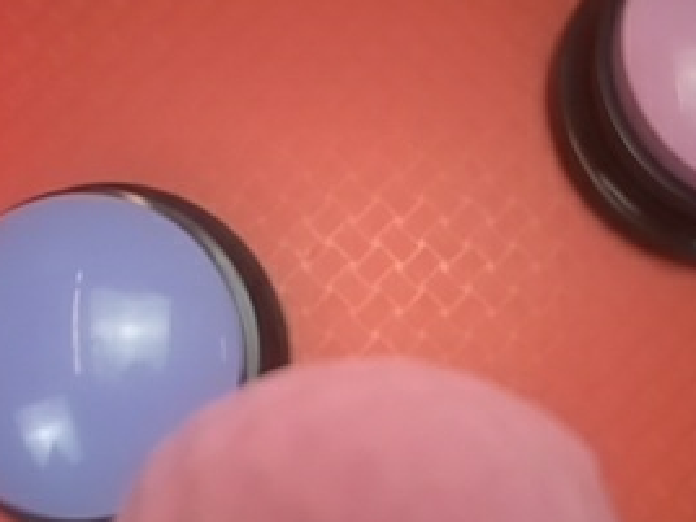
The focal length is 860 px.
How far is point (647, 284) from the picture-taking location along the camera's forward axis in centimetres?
21.8

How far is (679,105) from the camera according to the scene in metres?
0.191

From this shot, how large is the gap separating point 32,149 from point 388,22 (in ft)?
0.318

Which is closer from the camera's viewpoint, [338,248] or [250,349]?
[250,349]

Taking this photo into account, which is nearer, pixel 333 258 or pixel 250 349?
pixel 250 349

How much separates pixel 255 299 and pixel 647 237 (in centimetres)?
10.2

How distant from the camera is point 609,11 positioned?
205 mm

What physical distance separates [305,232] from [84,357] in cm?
6.6

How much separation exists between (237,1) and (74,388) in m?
0.111

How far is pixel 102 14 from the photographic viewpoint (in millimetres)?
231

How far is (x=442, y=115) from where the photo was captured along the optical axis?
0.742 ft

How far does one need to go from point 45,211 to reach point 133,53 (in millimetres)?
60

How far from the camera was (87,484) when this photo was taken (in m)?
0.177

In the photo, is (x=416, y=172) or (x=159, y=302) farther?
(x=416, y=172)

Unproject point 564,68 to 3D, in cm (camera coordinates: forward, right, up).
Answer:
(21.7, 5.4, 4.8)

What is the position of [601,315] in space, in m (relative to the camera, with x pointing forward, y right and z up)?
(0.217, 0.064, -0.013)

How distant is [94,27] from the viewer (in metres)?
0.230

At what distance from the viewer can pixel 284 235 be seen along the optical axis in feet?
0.721

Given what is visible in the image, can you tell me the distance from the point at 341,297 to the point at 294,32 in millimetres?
70

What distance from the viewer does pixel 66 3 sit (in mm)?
232

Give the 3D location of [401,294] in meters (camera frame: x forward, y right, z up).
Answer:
(0.217, 0.013, -0.008)
